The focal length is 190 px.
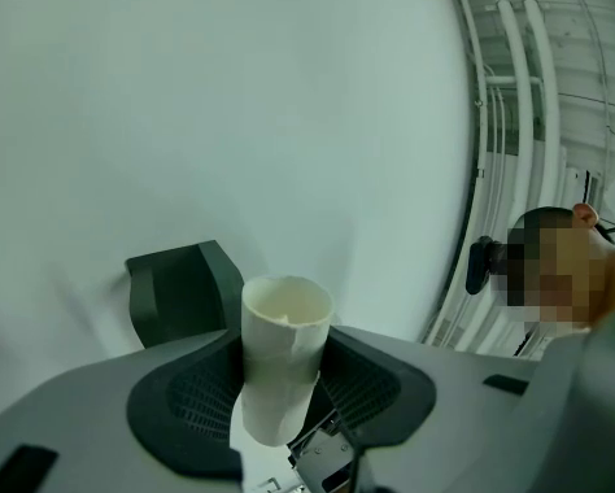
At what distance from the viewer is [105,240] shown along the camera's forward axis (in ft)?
0.410

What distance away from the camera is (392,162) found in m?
0.381

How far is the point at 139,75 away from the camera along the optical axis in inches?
3.83

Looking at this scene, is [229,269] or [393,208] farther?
[393,208]

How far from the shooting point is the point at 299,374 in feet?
0.262

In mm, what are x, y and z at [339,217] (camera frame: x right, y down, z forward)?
(53, -48, 322)

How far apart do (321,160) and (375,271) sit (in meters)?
0.314

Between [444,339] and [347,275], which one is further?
[444,339]

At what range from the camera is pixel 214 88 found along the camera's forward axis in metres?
0.145

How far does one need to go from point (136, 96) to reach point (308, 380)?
0.246 meters

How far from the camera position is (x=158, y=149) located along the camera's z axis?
0.441 feet

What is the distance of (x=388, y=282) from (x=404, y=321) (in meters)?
0.405

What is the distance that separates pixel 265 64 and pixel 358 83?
0.171 metres

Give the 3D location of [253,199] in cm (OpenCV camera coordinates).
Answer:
(-6.1, -5.5, 21.5)

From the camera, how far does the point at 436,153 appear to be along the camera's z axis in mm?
546

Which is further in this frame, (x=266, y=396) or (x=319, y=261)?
(x=319, y=261)

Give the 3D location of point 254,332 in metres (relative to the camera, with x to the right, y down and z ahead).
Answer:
(-0.020, 0.035, 0.073)

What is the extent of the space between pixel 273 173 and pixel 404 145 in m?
0.343

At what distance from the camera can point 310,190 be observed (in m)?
0.265

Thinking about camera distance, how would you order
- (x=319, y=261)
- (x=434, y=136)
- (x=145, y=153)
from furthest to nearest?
1. (x=434, y=136)
2. (x=319, y=261)
3. (x=145, y=153)

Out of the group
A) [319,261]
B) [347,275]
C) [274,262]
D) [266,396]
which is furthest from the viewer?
[347,275]

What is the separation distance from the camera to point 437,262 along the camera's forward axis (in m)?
0.908

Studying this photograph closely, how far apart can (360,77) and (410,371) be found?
0.377 m
